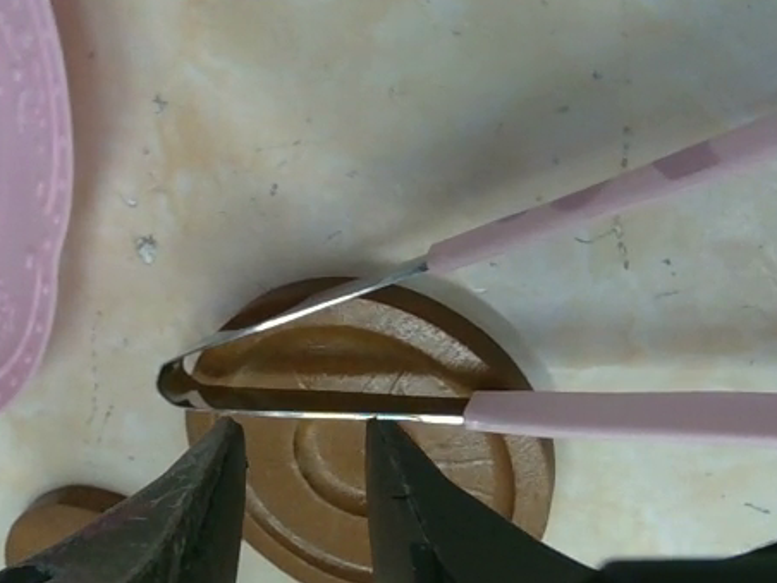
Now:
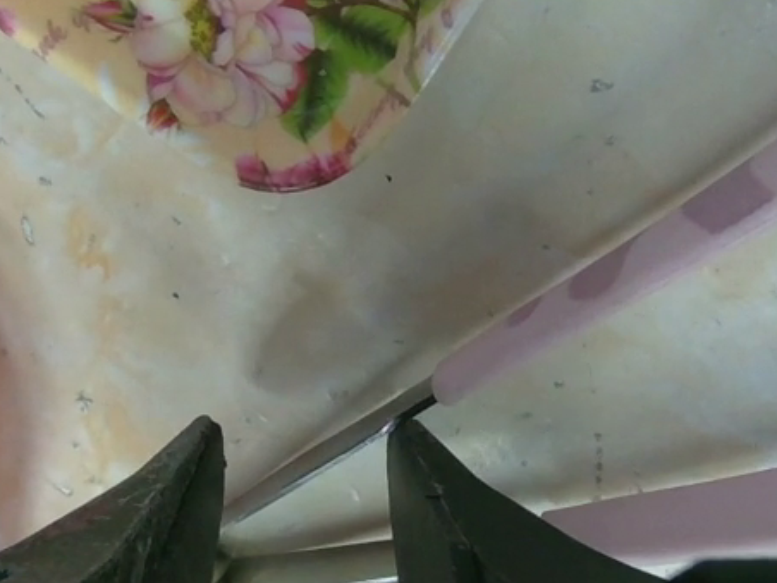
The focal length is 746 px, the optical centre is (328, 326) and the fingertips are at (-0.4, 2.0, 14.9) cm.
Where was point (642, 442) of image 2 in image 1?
[667, 139]
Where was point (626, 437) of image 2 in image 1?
[654, 127]
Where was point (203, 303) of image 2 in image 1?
out of view
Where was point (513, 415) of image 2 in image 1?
[550, 107]
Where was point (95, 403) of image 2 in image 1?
[169, 105]
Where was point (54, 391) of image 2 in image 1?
[132, 93]
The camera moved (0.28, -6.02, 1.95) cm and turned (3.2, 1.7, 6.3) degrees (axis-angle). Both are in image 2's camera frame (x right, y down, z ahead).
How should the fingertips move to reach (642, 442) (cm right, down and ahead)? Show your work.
Match in image 1: (667, 139)
Lens distortion: small
Corrected for the turn = (667, 139) rotated by (-3.2, -1.7, -6.3) degrees = (617, 151)
Parallax in y = 151 - 442 = -291 px
Pixels from centre = 151 - 326 = -175 px
Depth = (focal length · move down - pixels from centre · move ahead) / parallax = (746 · (-6.02) - (-175) · 1.95) / (-291) = (-4490.92 - (-341.25)) / (-291) = -4149.67 / (-291) = 14.3 cm
Right of the camera = (x - centre x) · depth / focal length = (642 - 328) · 14.3 / 746 = 6.0 cm
Down from the camera = (y - centre y) · depth / focal length = (442 - 326) · 14.3 / 746 = 2.2 cm
Offset = (right, down, depth) - fingertips = (6.0, 2.2, 14.3) - (-0.4, 2.0, 14.9) = (6.4, 0.2, -0.6) cm
Is that point where the fingertips would close? no
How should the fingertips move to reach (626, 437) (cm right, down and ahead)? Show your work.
Match in image 1: (654, 127)
Lens distortion: small
Corrected for the turn = (654, 127) rotated by (-3.2, -1.7, -6.3) degrees = (603, 141)
Parallax in y = 141 - 437 = -296 px
Pixels from centre = 141 - 326 = -185 px
Depth = (focal length · move down - pixels from centre · move ahead) / parallax = (746 · (-6.02) - (-185) · 1.95) / (-296) = (-4490.92 - (-360.75)) / (-296) = -4130.17 / (-296) = 14.0 cm
Right of the camera = (x - centre x) · depth / focal length = (626 - 328) · 14.0 / 746 = 5.6 cm
Down from the camera = (y - centre y) · depth / focal length = (437 - 326) · 14.0 / 746 = 2.1 cm
Offset = (right, down, depth) - fingertips = (5.6, 2.1, 14.0) - (-0.4, 2.0, 14.9) = (6.0, 0.1, -0.9) cm
Is that point where the fingertips would close? no
